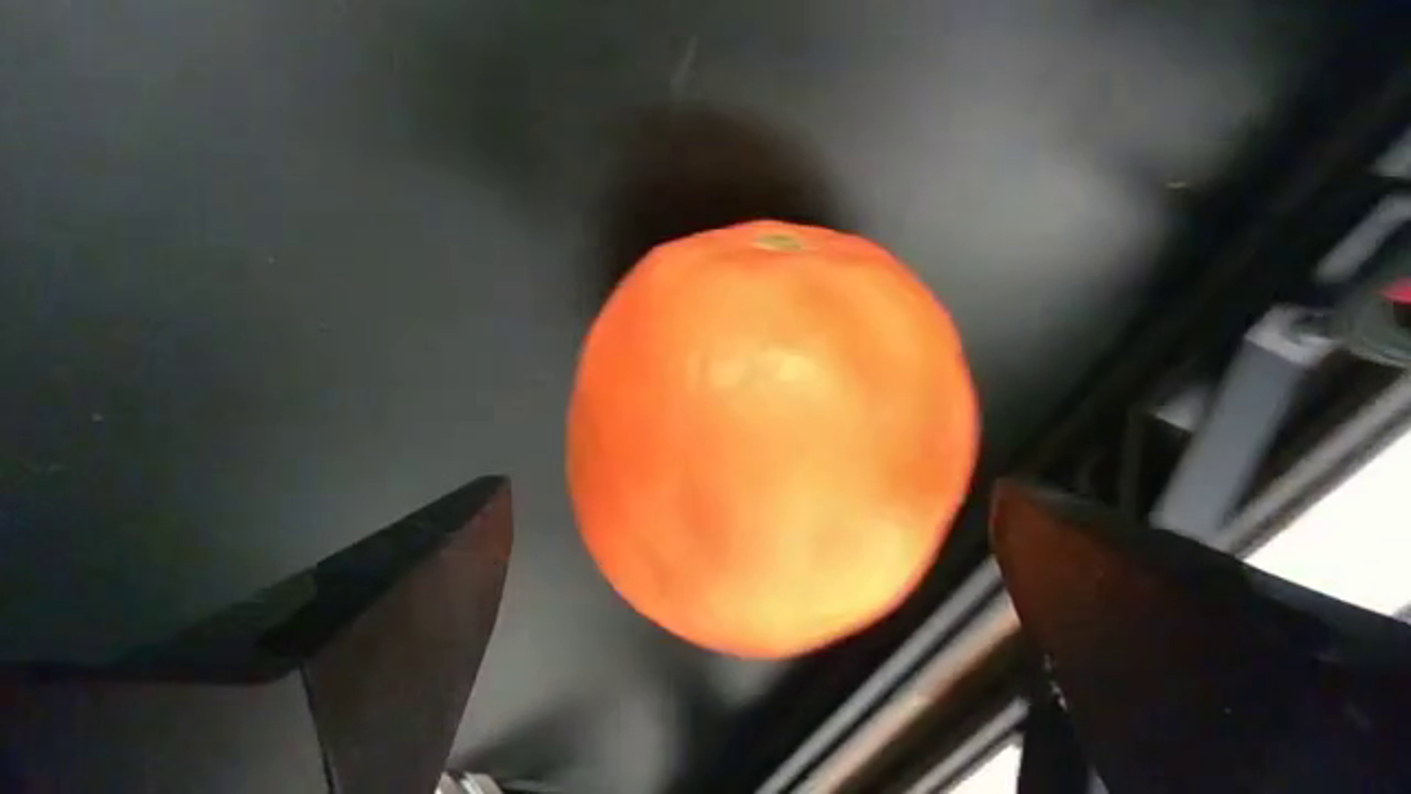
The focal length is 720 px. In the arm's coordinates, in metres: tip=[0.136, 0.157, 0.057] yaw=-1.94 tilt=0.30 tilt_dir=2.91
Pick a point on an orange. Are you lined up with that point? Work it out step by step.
Orange: at (772, 431)
Going straight down, the gripper lands at: (769, 516)
Offset right in the image ≈ 0.001 m
Offset up in the image ≈ 0.014 m
Image right, in the arm's axes = (cos(yaw), sin(yaw)) = (cos(-1.94), sin(-1.94)) = (-0.361, -0.933)
Image up, in the arm's axes = (-sin(yaw), cos(yaw)) = (0.933, -0.361)
Move = offset right × image right + offset up × image up = 0.001 × (-0.361, -0.933) + 0.014 × (0.933, -0.361) = (0.013, -0.006) m
Target = tip + move = (0.136, 0.157) + (0.013, -0.006) = (0.149, 0.151) m
Length of the move = √(0.013² + (-0.006)²) = 0.014 m
Lined up (within 0.02 m)? 0.014 < 0.02, so yes
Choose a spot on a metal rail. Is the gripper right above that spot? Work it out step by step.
Metal rail: at (1235, 444)
Going straight down, the gripper lands at: (769, 516)
Offset right in the image ≈ 0.119 m
Offset up in the image ≈ -0.031 m (measured in the arm's xy plane; from this camera angle, the point appears above the landing spot)
Image right, in the arm's axes = (cos(yaw), sin(yaw)) = (cos(-1.94), sin(-1.94)) = (-0.361, -0.933)
Image up, in the arm's axes = (-sin(yaw), cos(yaw)) = (0.933, -0.361)
Move = offset right × image right + offset up × image up = 0.119 × (-0.361, -0.933) + (-0.031) × (0.933, -0.361) = (-0.072, -0.100) m
Target = tip + move = (0.136, 0.157) + (-0.072, -0.100) = (0.064, 0.057) m
Length of the move = √((-0.072)² + (-0.100)²) = 0.123 m
Lined up (within 0.02 m)? 0.123 ≥ 0.02, so no
